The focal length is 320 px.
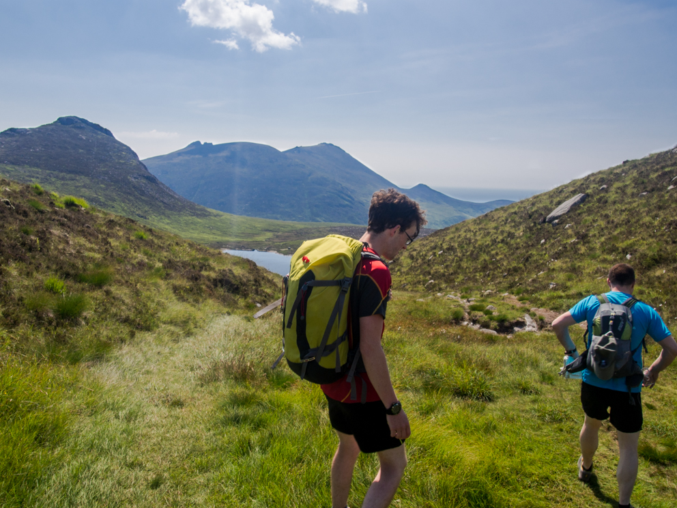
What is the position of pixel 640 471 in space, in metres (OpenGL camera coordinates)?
(3.25, -2.34, -3.46)

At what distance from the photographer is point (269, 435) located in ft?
11.3

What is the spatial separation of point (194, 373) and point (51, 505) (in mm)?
2788

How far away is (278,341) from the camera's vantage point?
6.51m

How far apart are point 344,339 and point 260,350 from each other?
418 cm

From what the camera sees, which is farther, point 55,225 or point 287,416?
point 55,225

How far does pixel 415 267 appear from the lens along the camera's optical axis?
31402mm

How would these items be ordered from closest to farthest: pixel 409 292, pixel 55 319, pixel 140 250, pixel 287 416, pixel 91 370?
pixel 287 416 < pixel 91 370 < pixel 55 319 < pixel 140 250 < pixel 409 292

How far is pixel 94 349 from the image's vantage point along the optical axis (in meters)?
5.38

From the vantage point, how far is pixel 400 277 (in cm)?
2973

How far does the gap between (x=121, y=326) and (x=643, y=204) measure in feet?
94.0

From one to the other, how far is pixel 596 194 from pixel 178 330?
3475cm

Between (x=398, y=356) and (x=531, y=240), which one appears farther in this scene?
(x=531, y=240)

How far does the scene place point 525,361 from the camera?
21.5 feet

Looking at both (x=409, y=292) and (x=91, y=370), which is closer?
(x=91, y=370)

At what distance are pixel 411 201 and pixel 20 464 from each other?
11.7 ft

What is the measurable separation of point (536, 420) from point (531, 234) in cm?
2706

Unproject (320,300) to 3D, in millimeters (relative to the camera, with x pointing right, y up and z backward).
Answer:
(-107, -280, -1915)

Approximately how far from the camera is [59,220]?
10.4 meters

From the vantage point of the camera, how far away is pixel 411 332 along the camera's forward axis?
334 inches

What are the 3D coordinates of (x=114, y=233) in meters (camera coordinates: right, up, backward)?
(-8.84, 0.79, -12.73)

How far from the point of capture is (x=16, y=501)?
88.9 inches

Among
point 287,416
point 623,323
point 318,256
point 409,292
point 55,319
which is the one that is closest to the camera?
point 318,256
